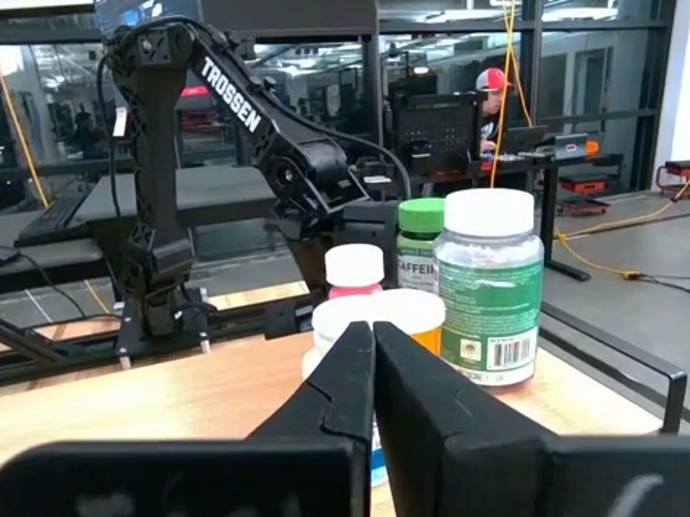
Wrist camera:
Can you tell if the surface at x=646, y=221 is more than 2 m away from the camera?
yes
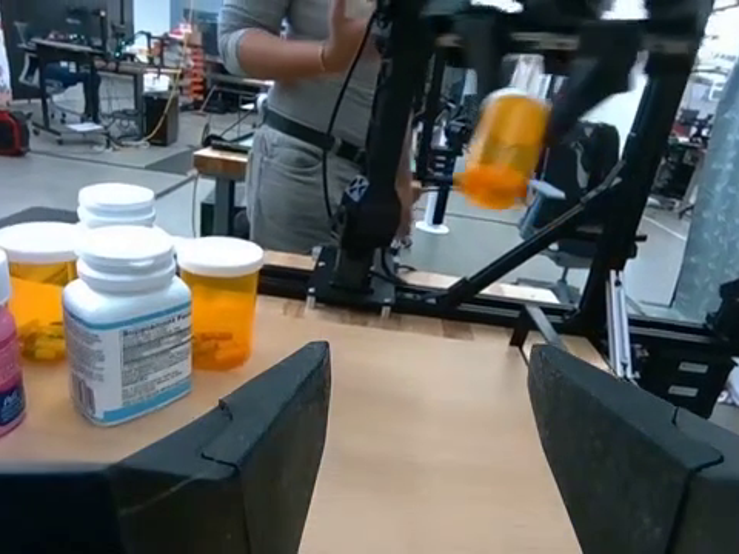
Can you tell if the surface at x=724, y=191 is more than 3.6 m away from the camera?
no
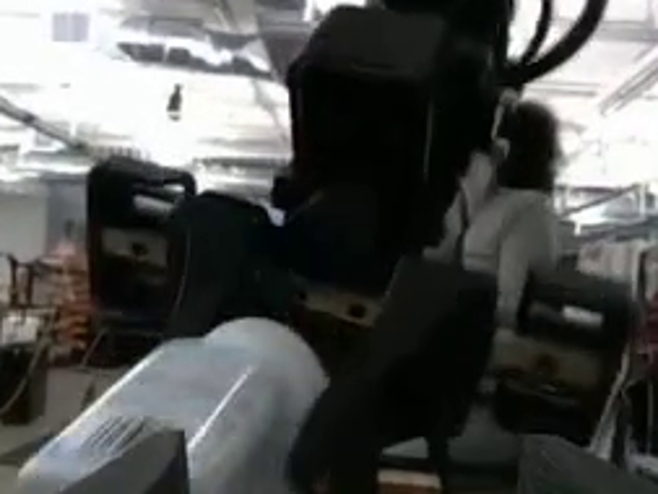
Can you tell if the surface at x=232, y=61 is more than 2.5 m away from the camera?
yes
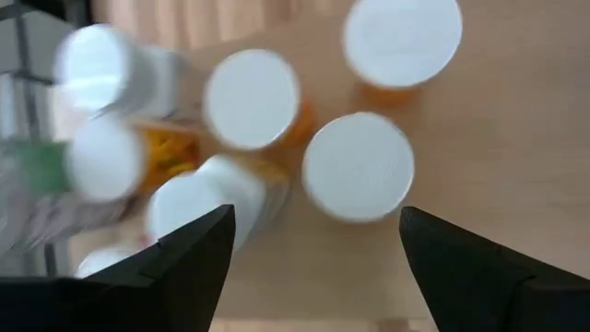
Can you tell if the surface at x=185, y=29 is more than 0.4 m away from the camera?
no
